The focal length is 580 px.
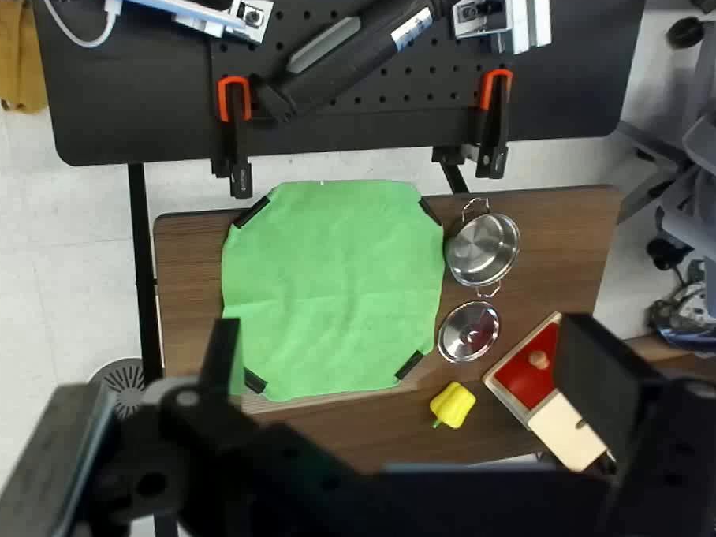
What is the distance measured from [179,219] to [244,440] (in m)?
0.586

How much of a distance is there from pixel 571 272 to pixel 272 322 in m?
0.443

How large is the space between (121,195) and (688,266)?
5.451ft

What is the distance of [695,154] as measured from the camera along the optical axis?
1.172 m

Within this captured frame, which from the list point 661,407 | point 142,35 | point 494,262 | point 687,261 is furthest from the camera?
point 687,261

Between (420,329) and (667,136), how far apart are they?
4.054 feet

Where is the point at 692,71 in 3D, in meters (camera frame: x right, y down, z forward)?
(0.879, -0.522, 1.627)

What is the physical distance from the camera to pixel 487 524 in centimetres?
8.7

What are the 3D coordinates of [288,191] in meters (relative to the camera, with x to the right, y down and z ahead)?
(-0.083, -0.091, 0.679)

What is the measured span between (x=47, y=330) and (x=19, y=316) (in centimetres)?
7.0

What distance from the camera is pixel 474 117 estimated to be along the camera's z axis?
0.714 metres

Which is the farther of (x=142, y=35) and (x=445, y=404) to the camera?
(x=445, y=404)

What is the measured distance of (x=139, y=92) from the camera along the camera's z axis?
0.576m

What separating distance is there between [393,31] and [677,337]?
1630 millimetres

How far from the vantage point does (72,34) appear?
0.531m

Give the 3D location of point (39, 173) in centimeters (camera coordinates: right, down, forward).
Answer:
(-69.1, -20.6, 119.9)

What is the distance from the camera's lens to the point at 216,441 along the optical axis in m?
0.100

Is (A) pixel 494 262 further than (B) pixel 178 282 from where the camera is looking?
Yes

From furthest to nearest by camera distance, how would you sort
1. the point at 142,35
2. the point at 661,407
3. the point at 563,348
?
the point at 142,35, the point at 563,348, the point at 661,407

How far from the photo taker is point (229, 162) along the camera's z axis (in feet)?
2.006

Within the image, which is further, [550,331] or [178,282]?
[550,331]

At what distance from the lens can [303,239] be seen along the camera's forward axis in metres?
0.705

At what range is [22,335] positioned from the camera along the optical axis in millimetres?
1306
